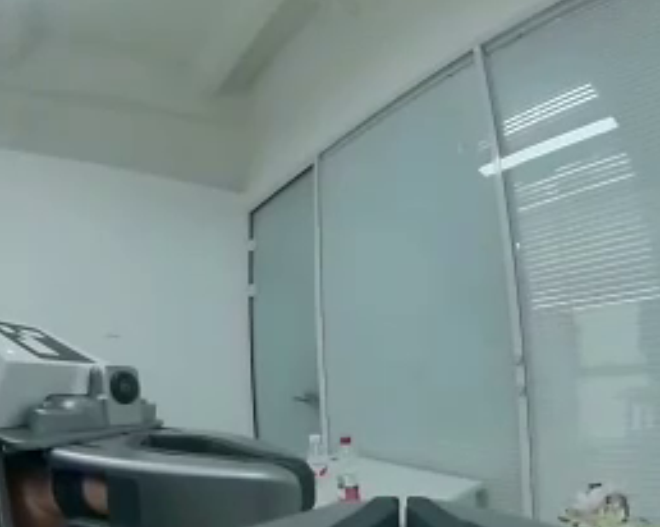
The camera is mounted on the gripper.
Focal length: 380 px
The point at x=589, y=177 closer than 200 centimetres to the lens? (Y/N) Y
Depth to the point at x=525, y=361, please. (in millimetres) about 1079 millimetres
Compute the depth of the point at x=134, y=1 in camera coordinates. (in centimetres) about 237.4 centimetres
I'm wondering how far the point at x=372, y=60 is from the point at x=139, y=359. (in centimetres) about 225.5 centimetres
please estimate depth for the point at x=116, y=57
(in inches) about 109.1 inches
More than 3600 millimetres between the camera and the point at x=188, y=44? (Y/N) N
